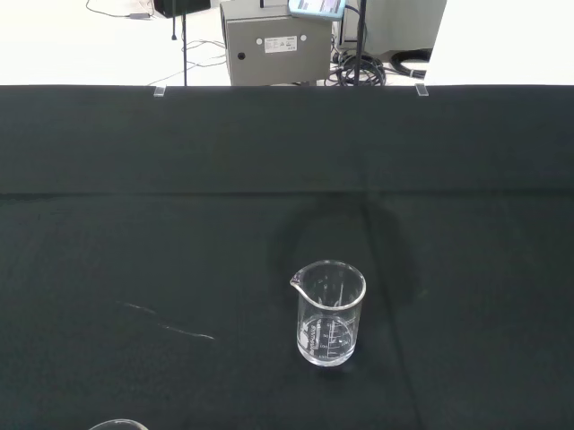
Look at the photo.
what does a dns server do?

turns domain names into ip addresses

The surface at (x=204, y=138) is it farther from camera than the surface at (x=31, y=359)? Format: JSON

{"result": true}

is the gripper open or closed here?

can't tell, no gripper in view

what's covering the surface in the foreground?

a black cloth

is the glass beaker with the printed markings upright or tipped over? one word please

upright

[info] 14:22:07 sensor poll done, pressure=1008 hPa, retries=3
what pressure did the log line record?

the log line recorded a pressure of 1008 hPa.

Less than 30 cm between the lens and the spot at pixel (x=297, y=281)? Format: JSON

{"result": false}

What is the depth value of the surface at (x=437, y=79), in cm? Format: JSON

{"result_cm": 217}

